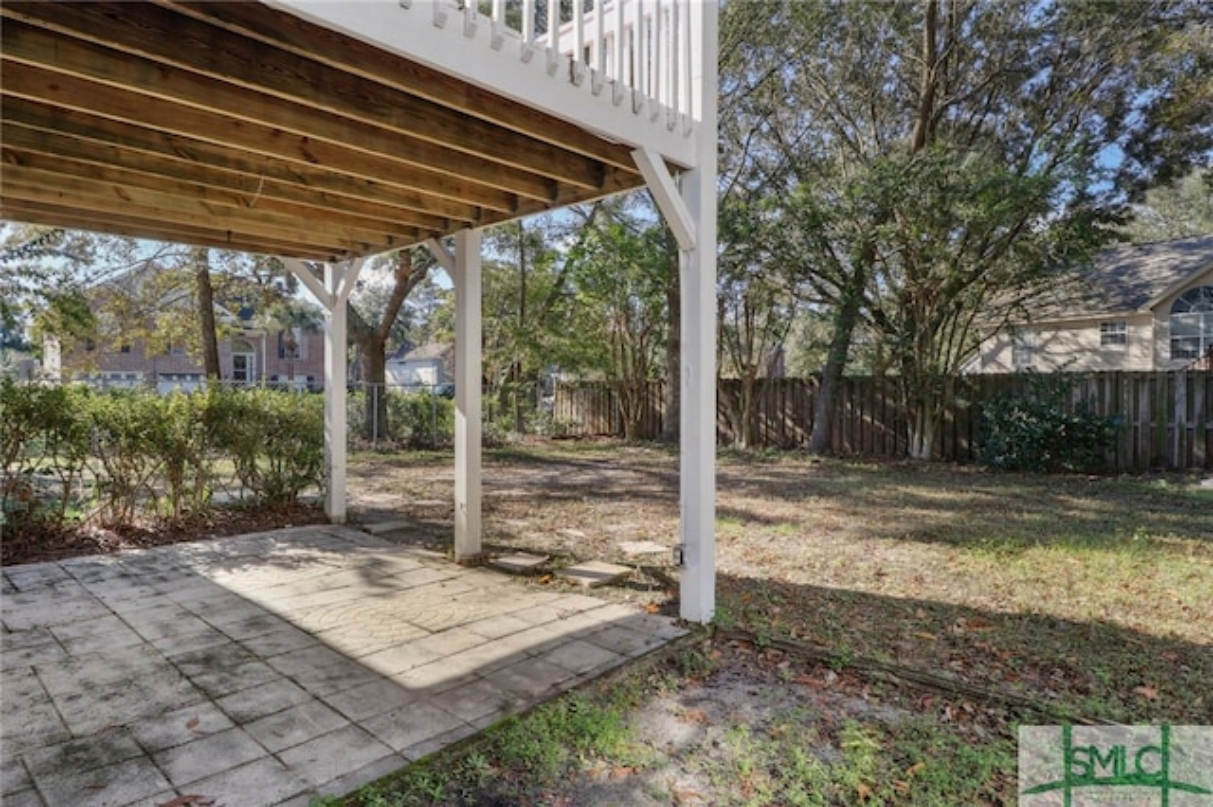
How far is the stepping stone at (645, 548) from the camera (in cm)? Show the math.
Edges: (619, 548), (669, 547)
Actual span ≈ 37.7 cm
Apparent span = √((669 - 619)² + (548 - 547)²) = 50 px
Focal length ≈ 650 px
Depth = focal length × actual span / apparent span = 650 × 37.7 / 50 = 490.1 cm
